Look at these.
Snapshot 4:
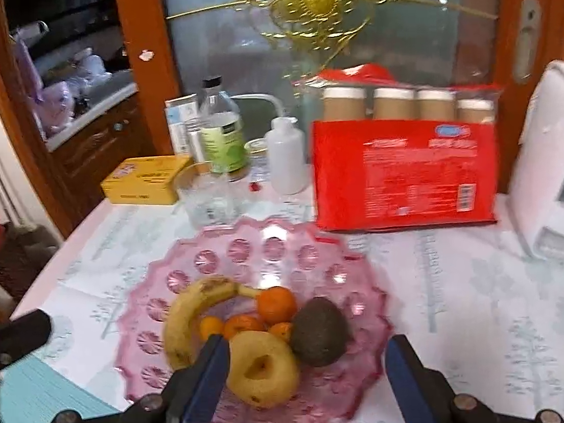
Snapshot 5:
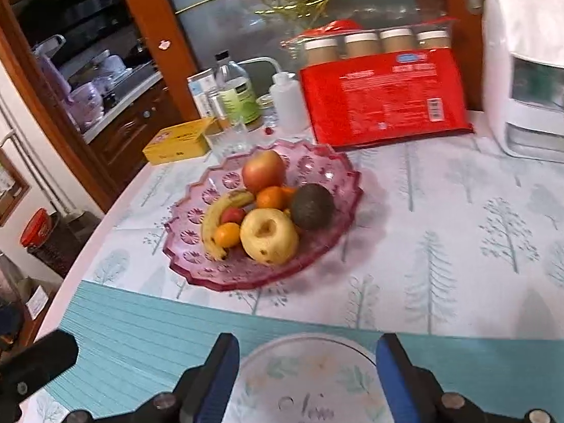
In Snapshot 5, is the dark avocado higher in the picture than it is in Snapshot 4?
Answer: Yes
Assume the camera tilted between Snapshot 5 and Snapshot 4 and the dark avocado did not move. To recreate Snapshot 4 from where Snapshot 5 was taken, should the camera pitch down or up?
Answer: Up
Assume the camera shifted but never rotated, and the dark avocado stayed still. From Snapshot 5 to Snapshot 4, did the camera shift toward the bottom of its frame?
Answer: No
